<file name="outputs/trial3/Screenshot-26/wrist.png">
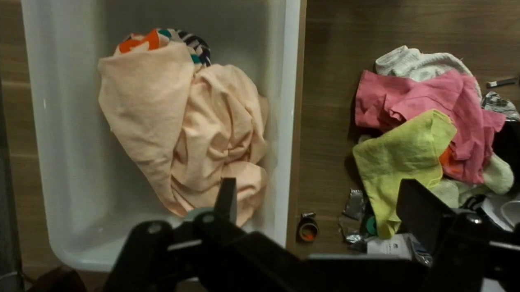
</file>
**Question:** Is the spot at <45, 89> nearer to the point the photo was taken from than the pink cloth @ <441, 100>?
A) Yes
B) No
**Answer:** A

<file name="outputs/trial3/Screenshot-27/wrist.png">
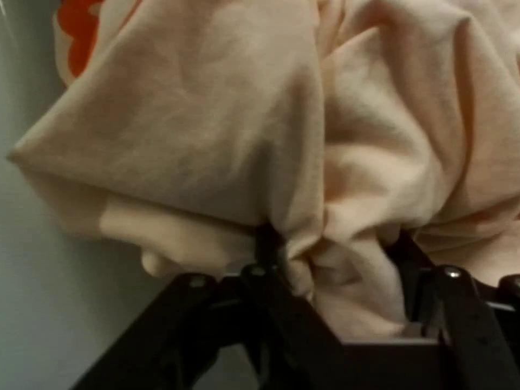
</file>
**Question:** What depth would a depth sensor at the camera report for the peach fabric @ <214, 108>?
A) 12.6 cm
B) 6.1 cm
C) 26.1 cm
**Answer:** A

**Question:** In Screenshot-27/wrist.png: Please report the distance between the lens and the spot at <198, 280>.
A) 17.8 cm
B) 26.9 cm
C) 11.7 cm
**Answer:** C

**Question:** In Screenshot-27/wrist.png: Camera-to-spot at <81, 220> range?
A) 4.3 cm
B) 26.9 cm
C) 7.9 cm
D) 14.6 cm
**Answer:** D

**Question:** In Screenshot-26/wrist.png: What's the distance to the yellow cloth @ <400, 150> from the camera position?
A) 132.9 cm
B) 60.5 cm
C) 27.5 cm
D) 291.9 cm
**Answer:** B

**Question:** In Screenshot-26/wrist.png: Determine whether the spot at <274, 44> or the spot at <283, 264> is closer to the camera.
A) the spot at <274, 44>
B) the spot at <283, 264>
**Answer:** B

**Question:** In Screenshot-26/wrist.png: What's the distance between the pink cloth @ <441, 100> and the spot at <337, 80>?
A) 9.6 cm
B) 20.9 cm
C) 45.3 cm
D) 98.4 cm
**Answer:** B

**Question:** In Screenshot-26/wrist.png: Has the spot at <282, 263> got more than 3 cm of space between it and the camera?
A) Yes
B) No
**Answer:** A

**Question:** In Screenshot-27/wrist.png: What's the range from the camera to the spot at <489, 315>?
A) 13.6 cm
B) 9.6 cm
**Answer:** B

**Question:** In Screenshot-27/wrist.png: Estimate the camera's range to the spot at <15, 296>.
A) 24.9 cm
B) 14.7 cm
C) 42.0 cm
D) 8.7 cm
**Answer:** B

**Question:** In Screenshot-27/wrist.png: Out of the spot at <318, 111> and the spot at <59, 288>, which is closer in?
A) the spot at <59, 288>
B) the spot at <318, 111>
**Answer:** B

